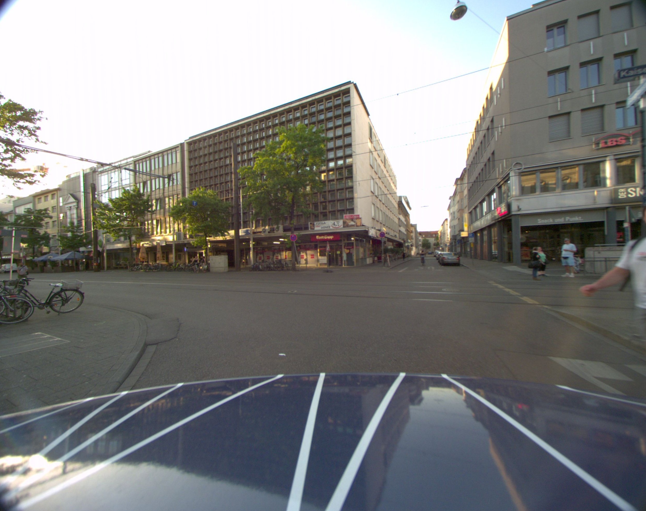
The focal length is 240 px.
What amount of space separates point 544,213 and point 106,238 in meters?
52.2

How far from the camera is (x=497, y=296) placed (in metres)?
8.35

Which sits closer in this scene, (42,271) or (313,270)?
(313,270)

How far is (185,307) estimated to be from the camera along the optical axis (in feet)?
27.1

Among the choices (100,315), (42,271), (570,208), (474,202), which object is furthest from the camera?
(42,271)

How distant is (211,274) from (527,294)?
2282 cm

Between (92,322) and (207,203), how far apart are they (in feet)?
60.7

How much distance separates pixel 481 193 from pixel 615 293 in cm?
3175

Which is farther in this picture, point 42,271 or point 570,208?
point 42,271

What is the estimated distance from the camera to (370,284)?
1256cm

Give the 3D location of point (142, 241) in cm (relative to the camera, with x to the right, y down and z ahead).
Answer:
(-2433, -194, 3188)

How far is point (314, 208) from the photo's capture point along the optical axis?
24.8 metres

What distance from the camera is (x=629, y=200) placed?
594 inches

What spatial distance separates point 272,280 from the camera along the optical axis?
646 inches

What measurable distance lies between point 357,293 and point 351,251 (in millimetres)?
13930

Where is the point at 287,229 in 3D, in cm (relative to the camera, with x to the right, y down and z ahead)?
(-382, -285, 2554)

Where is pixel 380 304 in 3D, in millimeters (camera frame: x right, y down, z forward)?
(1891, 1583, 7775)

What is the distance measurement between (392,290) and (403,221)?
53.9 meters

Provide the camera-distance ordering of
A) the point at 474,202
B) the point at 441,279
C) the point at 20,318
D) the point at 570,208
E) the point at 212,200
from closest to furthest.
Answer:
the point at 20,318, the point at 441,279, the point at 570,208, the point at 212,200, the point at 474,202

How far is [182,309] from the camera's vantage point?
7.99m

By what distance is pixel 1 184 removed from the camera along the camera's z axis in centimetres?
1460

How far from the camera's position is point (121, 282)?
18368 mm
